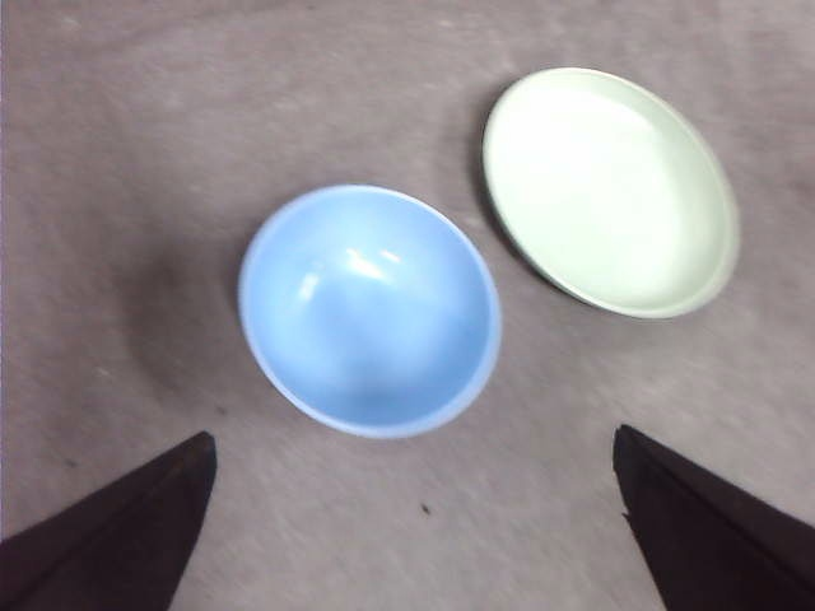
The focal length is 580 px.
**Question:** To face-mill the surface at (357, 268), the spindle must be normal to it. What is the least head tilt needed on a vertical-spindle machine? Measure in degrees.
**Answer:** ~26°.

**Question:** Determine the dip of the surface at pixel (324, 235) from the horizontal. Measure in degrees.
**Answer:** ~57°.

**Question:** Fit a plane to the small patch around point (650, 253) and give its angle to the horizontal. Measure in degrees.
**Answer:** ~3°.

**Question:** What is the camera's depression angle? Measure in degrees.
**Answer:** ~64°.

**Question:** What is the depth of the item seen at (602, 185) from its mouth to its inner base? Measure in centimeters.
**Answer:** ~2 centimetres.

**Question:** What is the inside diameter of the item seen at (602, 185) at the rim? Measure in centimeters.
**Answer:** ~19 centimetres.

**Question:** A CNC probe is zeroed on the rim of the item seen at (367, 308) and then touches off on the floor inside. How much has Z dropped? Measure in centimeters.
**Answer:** ~5 centimetres.

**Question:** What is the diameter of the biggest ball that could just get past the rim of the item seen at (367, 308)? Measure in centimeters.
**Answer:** ~13 centimetres.

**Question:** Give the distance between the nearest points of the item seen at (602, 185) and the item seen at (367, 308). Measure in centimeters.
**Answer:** ~5 centimetres.

